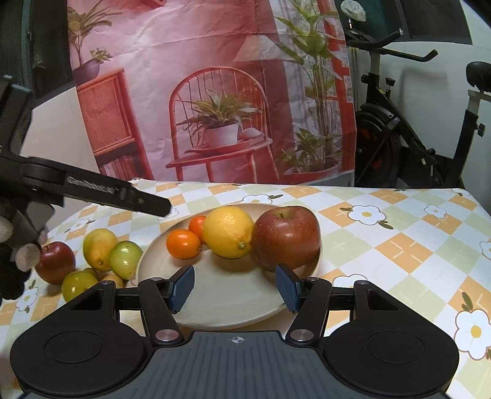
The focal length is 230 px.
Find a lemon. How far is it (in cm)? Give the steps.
Location: (227, 227)
Opposite edges: (224, 257), (231, 206)
Span in pixels = sqrt((231 - 224)^2 + (257 - 206)^2) = 51 px
Real span ≈ 5.4 cm
Distance = focal length * real span / span in pixels = 230 * 5.4 / 51 = 24.4 cm
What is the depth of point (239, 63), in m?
0.773
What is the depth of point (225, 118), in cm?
86.3
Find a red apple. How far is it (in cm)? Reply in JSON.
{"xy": [57, 262], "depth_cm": 23.8}
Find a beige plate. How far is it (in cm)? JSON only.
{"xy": [232, 294], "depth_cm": 20.6}
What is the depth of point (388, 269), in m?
0.189
